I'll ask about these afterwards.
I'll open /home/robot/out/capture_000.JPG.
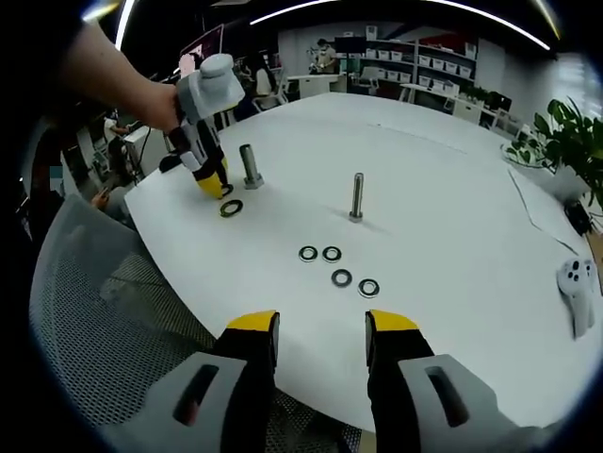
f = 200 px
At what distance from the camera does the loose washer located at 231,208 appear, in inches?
approx. 10.6 inches
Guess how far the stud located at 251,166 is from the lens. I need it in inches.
approx. 11.0 inches
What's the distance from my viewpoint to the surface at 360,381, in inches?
approx. 4.5 inches
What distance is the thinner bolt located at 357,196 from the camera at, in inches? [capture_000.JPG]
approx. 8.3 inches
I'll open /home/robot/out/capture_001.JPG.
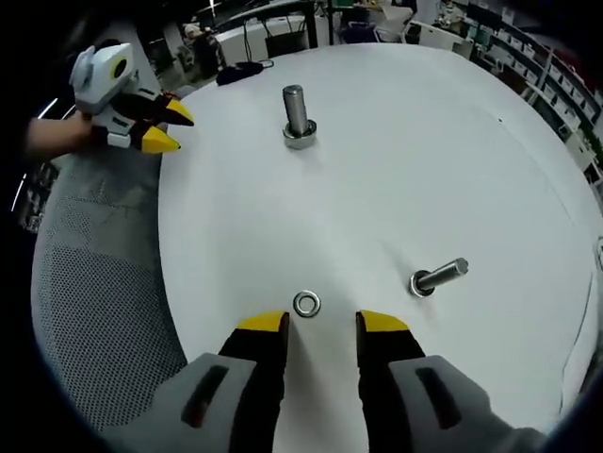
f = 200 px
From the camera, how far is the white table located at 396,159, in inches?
approx. 7.4 inches
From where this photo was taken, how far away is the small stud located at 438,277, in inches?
approx. 3.8 inches
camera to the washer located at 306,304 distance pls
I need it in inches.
approx. 5.4 inches
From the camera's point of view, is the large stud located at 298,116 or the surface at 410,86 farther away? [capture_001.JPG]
the surface at 410,86
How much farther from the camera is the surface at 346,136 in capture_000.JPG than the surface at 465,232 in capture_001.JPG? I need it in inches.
11.5 inches
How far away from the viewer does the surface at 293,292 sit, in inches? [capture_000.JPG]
approx. 6.9 inches
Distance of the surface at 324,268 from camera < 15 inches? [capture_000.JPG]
yes
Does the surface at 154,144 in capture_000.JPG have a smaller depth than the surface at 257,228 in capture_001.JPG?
no
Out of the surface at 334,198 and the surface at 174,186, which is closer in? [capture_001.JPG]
the surface at 334,198
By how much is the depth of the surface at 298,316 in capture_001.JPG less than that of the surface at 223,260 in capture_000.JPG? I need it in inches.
2.8 inches
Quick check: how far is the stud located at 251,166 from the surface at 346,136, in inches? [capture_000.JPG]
approx. 10.4 inches
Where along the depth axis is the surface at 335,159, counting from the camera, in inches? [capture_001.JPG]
approx. 7.6 inches
